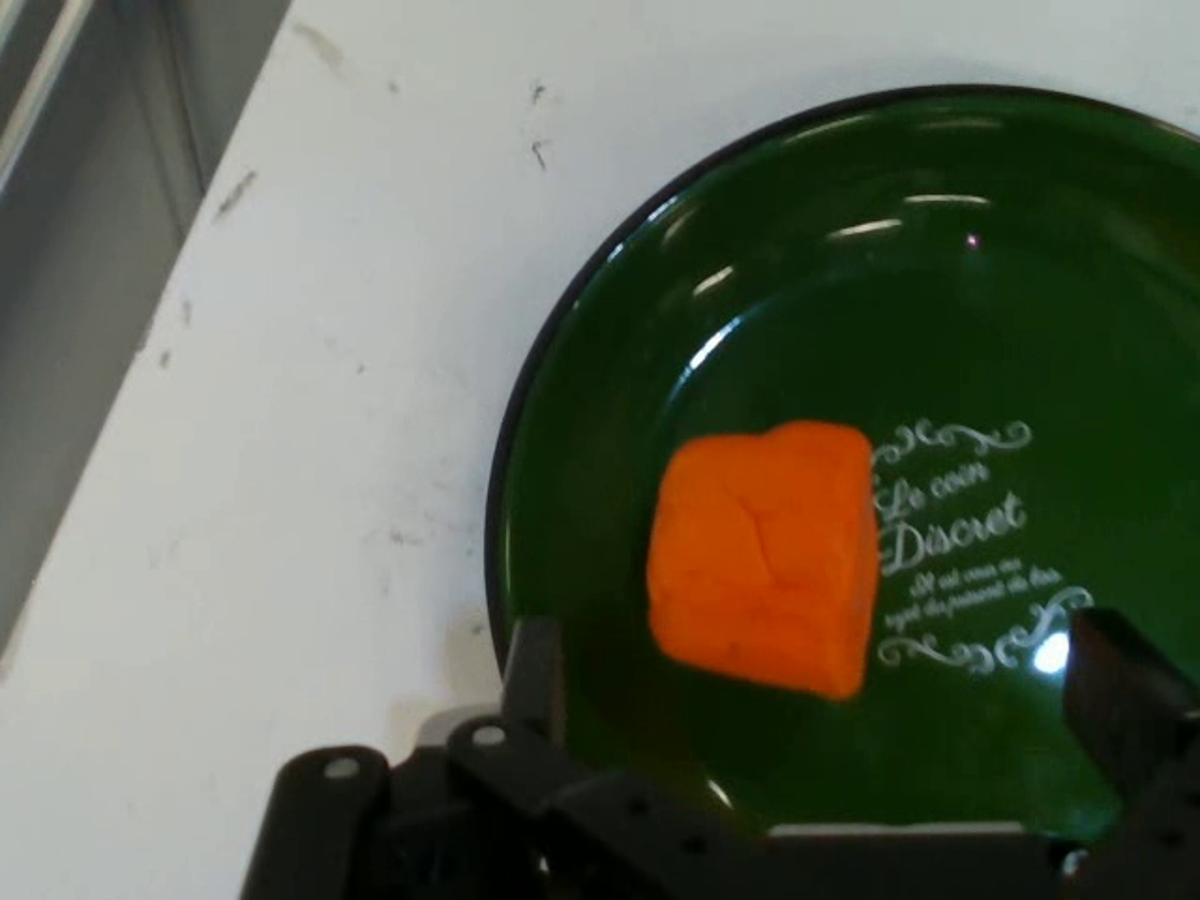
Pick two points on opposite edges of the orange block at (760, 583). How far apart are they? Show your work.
Actual span ≈ 5.9 cm
Edge pixels: (749, 680), (779, 425)
Span in the image = √((779 − 749)² + (680 − 425)²) = 257 px
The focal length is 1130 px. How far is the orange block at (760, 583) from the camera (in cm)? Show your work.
Depth = focal length × actual span ÷ span in the image = 1130 × 5.9 ÷ 257 = 25.9 cm
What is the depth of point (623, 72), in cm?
34.2
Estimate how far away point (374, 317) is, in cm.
34.1
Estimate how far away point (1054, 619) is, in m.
0.28
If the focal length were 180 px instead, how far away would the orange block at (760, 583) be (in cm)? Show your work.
Depth = focal length × actual span ÷ span in the image = 180 × 5.9 ÷ 257 = 4.1 cm
